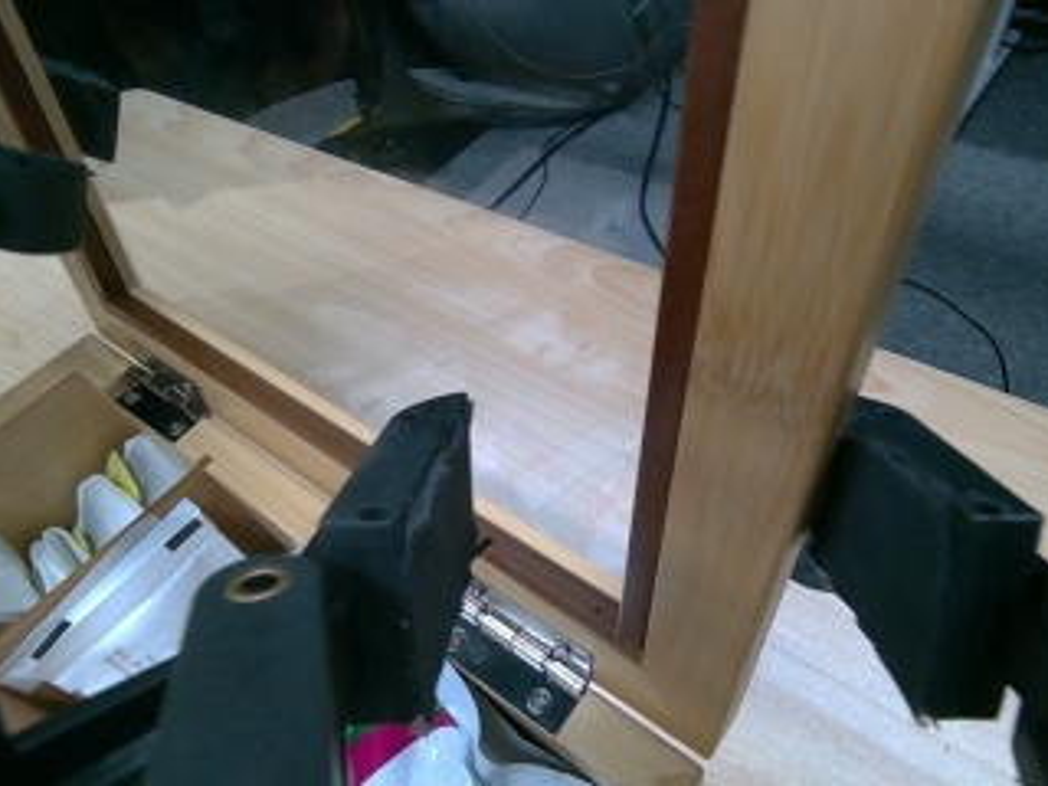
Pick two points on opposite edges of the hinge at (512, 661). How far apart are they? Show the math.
Real size ≈ 1.7 cm
Edges: (495, 688), (538, 623)
Size in the image = √((538 − 495)² + (688 − 623)²) = 78 px
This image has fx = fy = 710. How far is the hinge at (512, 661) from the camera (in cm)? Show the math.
Depth = focal length × real size ÷ size in the image = 710 × 1.7 ÷ 78 = 15.5 cm
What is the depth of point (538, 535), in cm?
15.3
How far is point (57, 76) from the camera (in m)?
0.19
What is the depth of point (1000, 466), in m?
0.25
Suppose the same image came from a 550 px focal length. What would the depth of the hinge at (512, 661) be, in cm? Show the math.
Depth = focal length × real size ÷ size in the image = 550 × 1.7 ÷ 78 = 12.0 cm
